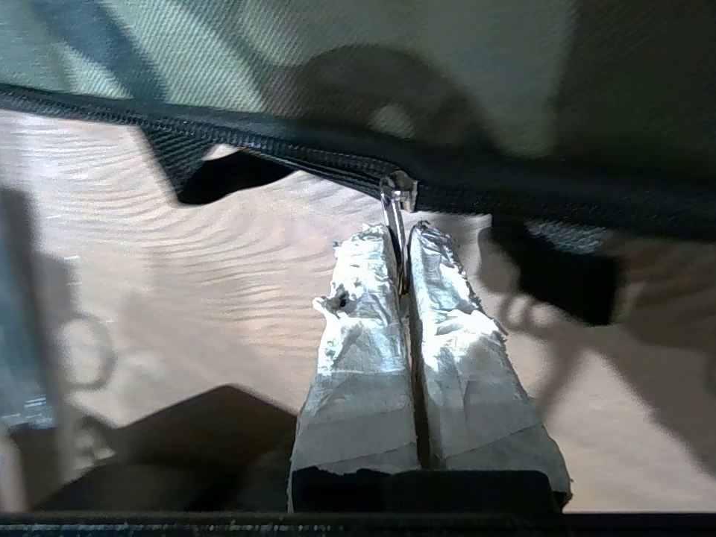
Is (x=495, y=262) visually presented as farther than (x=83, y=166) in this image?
No

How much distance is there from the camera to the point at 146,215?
0.391 meters

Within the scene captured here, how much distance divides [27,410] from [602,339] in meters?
0.602

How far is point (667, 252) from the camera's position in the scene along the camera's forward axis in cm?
25.1

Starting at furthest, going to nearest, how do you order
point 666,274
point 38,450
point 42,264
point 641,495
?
point 38,450, point 42,264, point 641,495, point 666,274

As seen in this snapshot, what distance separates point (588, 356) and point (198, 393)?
0.328 meters

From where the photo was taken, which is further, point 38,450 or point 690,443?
point 38,450

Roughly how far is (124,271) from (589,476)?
0.397 meters

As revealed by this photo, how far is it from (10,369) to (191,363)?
0.251m

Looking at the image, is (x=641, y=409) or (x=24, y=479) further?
(x=24, y=479)

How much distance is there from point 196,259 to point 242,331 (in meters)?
0.068

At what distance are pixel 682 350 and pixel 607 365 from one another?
3.9 centimetres

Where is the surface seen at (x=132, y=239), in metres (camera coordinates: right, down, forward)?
(-0.190, -0.025, 0.407)

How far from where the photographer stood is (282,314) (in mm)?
367

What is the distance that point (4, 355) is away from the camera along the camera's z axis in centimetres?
51.4

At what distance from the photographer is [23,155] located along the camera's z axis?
43.0cm

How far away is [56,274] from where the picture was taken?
467mm

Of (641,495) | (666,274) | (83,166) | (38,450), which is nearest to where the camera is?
(666,274)

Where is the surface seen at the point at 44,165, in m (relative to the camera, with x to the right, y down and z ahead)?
(-0.276, -0.090, 0.422)

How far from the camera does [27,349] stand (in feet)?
1.715

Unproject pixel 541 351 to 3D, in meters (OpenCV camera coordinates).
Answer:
(0.113, 0.051, 0.295)

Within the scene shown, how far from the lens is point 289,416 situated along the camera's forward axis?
0.400 metres

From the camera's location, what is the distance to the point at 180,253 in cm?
38.9
